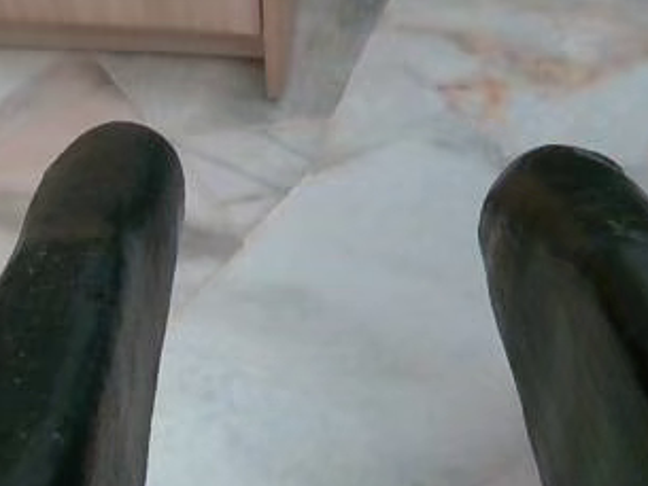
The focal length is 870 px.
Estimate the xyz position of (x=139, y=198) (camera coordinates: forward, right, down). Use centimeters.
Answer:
(8.8, -1.9, -0.5)

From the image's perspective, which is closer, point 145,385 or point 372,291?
point 145,385

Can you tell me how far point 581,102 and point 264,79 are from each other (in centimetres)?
33.2

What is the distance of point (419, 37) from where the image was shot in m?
0.955

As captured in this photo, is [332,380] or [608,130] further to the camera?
[608,130]

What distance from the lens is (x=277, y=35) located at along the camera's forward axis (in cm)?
81.9

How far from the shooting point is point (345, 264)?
30.97 inches

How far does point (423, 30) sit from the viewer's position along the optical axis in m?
0.962

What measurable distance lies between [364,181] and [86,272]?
77.3cm

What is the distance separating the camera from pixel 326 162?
850mm

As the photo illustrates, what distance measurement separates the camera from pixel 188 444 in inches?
27.19

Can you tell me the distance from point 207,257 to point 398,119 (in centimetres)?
25.0

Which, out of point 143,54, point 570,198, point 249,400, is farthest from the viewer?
point 143,54

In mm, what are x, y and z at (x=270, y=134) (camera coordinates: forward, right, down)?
(867, -53, -110)

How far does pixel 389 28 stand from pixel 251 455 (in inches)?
20.01

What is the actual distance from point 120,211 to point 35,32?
0.857m

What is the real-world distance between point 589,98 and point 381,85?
0.218 meters

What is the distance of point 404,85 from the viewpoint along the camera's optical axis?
0.912m

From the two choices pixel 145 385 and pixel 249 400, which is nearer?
pixel 145 385

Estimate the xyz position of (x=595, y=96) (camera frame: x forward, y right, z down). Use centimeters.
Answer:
(91.0, 28.6, -15.5)

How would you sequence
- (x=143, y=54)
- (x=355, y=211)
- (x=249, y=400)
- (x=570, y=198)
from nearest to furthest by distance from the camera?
(x=570, y=198), (x=249, y=400), (x=355, y=211), (x=143, y=54)

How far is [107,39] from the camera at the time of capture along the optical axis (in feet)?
2.847

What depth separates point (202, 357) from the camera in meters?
0.731
